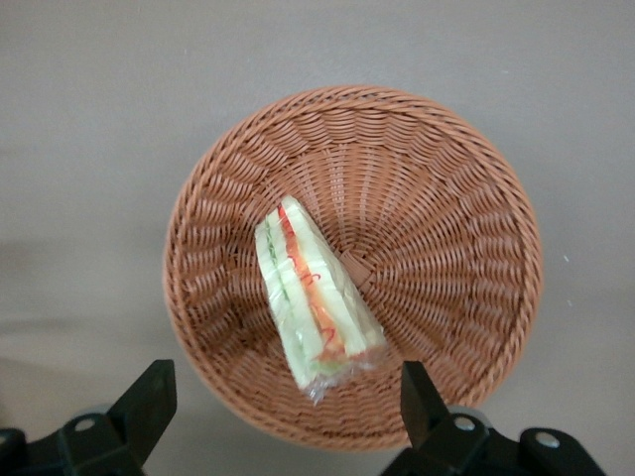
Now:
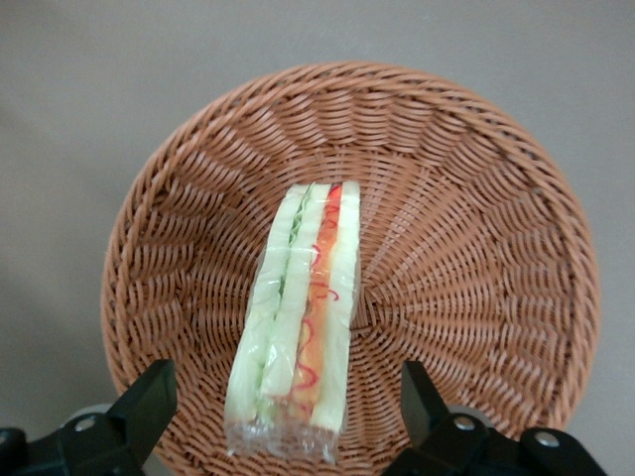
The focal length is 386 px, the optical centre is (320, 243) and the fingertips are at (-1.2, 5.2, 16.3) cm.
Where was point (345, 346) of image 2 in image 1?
[339, 300]
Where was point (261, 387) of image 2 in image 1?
[305, 358]
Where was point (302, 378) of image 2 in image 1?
[326, 336]
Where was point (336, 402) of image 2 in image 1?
[354, 336]
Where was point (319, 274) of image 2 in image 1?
[302, 270]
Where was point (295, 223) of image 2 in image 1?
[270, 251]
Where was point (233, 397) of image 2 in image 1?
[295, 375]
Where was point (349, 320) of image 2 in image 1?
[335, 283]
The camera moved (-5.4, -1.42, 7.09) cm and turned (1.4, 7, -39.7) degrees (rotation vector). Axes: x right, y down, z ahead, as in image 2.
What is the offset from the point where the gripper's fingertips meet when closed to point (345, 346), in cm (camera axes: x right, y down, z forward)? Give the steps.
Match in image 1: (339, 300)
Lens distortion: small
Without the rotation = (339, 300) rotated by (-1.4, -7, 39.7) degrees = (251, 293)
Disparity in x = 251 - 345 = -94 px
Pixels from centre = 251 - 320 = -69 px
Depth = (focal length * move right - pixels from centre * move ahead) / disparity = (386 * (-5.4) - (-69) * 7.09) / (-94) = (-2084.4 - (-489.21)) / (-94) = -1595.19 / (-94) = 17.0 cm
Right of the camera = (x - centre x) * depth / focal length = (345 - 320) * 17.0 / 386 = 1.1 cm
Down from the camera = (y - centre y) * depth / focal length = (346 - 243) * 17.0 / 386 = 4.5 cm
Offset = (right, down, depth) - fingertips = (1.1, 4.5, 17.0) - (-1.2, 5.2, 16.3) = (2.3, -0.7, 0.7) cm
Would the fingertips close on that exact spot? maybe
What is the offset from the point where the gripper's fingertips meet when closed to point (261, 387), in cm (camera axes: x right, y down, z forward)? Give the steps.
Match in image 1: (305, 358)
Lens distortion: small
Without the rotation = (305, 358) rotated by (-1.4, -7, 39.7) degrees = (185, 317)
Disparity in x = 185 - 261 = -76 px
Pixels from centre = 185 - 320 = -135 px
Depth = (focal length * move right - pixels from centre * move ahead) / disparity = (386 * (-5.4) - (-135) * 7.09) / (-76) = (-2084.4 - (-957.15)) / (-76) = -1127.25 / (-76) = 14.8 cm
Right of the camera = (x - centre x) * depth / focal length = (261 - 320) * 14.8 / 386 = -2.3 cm
Down from the camera = (y - centre y) * depth / focal length = (387 - 243) * 14.8 / 386 = 5.5 cm
Offset = (right, down, depth) - fingertips = (-2.3, 5.5, 14.8) - (-1.2, 5.2, 16.3) = (-1.1, 0.3, -1.5) cm
Would the fingertips close on that exact spot? yes
